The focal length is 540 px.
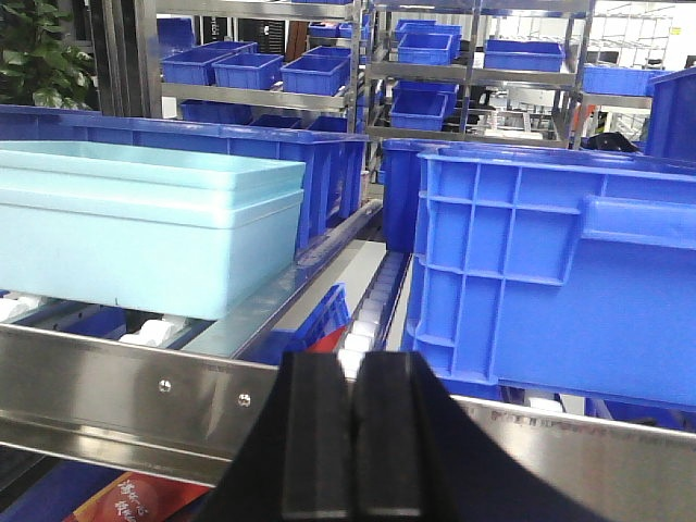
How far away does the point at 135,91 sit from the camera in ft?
3.673

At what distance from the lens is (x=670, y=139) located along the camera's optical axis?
887 mm

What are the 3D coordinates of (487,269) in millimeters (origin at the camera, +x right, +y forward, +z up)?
(97, 375, -18)

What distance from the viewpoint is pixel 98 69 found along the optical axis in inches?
41.72

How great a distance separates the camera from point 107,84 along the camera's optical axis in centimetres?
108.4

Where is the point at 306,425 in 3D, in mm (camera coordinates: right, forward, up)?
(-7, 89, -30)

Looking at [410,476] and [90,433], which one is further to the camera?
[90,433]

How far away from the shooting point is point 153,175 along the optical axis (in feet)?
1.457

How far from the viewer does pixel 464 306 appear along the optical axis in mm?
383

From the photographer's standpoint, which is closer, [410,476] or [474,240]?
[410,476]

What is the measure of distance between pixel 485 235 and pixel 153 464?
279 millimetres

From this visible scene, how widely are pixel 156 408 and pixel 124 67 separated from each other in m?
0.937

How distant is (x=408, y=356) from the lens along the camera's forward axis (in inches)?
4.35

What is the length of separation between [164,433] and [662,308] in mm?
345

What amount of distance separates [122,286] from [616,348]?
0.396 metres

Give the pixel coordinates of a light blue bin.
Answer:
[148, 234]

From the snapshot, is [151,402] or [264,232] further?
[264,232]

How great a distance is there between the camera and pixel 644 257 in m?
0.354

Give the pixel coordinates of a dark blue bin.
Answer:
[555,272]
